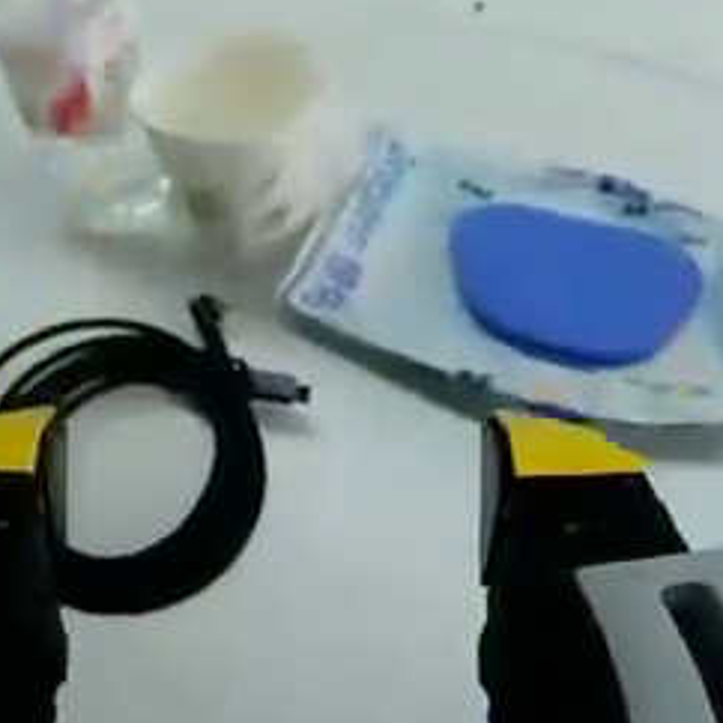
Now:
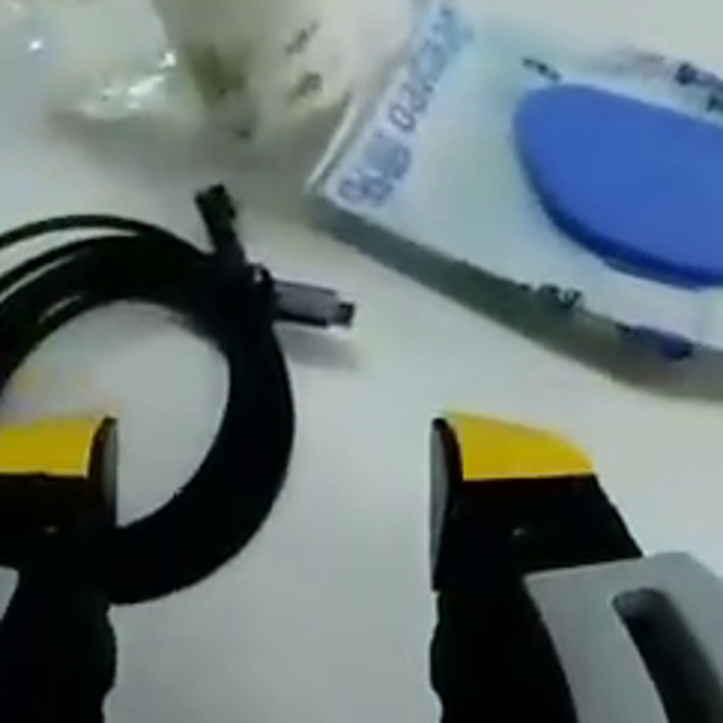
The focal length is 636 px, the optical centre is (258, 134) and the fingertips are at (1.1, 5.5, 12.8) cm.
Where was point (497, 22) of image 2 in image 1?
[439, 151]
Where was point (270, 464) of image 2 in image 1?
[245, 511]
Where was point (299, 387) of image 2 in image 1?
[270, 451]
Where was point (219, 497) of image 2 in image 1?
[204, 538]
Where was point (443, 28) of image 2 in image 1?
[391, 161]
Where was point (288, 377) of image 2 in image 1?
[261, 444]
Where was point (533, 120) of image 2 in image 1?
[465, 236]
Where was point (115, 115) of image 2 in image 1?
[121, 231]
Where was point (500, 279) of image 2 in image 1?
[427, 366]
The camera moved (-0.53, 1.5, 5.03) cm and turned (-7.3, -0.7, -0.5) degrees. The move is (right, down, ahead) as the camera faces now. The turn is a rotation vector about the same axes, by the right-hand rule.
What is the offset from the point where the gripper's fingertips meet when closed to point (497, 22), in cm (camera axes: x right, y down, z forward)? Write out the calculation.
Match in image 1: (439, 151)
Lens distortion: too large to triangulate
Depth by eye ≈ 23.5 cm
Right of the camera ≈ 9.4 cm
Down from the camera ≈ -4.4 cm
Offset = (right, down, depth) - fingertips = (9.4, -4.4, 23.5) - (1.1, 5.5, 12.8) = (8.3, -9.9, 10.7) cm
Between the fingers? no
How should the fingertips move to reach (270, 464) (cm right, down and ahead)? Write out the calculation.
Match in image 1: (245, 511)
Lens distortion: too large to triangulate
Depth by eye ≈ 13.8 cm
Right of the camera ≈ 0.3 cm
Down from the camera ≈ 8.0 cm
Offset = (right, down, depth) - fingertips = (0.3, 8.0, 13.8) - (1.1, 5.5, 12.8) = (-0.8, 2.5, 1.0) cm
Between the fingers? no
